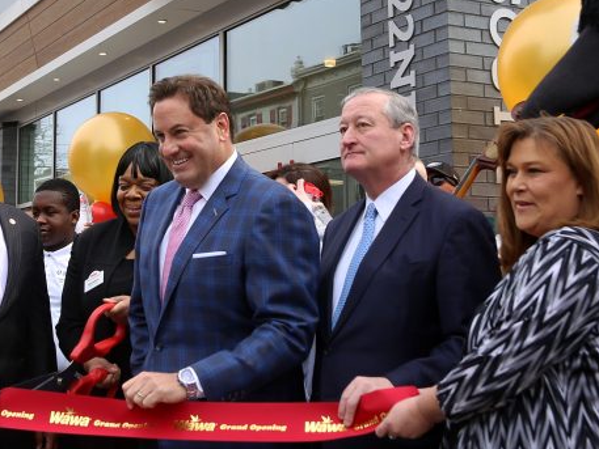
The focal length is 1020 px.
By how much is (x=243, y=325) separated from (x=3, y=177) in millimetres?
13674

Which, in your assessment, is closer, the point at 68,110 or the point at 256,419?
the point at 256,419

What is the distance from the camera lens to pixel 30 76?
45.6 feet

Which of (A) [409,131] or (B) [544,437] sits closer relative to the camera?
(B) [544,437]

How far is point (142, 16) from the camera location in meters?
11.0

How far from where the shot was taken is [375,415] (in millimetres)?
2951

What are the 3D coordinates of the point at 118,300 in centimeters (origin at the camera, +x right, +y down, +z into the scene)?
(-71, 30, 400)

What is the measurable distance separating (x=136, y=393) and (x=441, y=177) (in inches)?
124

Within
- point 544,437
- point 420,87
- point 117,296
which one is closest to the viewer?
point 544,437

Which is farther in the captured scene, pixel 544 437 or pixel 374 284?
pixel 374 284

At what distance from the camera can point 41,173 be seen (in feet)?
51.2

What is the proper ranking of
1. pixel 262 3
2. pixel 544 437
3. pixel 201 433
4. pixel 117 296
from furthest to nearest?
pixel 262 3, pixel 117 296, pixel 201 433, pixel 544 437

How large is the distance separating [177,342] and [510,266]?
1089mm

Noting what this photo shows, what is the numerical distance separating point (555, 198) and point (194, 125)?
1232 millimetres

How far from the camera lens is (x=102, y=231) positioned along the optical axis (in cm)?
469

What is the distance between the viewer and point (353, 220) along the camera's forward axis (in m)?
3.50

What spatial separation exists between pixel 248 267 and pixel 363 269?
14.2 inches

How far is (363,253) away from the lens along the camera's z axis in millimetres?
3299

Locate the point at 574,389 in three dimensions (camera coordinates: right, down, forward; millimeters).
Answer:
(666, 397, 2558)

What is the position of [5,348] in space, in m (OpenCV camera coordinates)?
(-1.15, 0.49, 4.00)

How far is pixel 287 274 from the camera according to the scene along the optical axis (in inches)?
126

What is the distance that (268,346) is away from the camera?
3.07m

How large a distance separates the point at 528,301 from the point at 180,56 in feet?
31.9
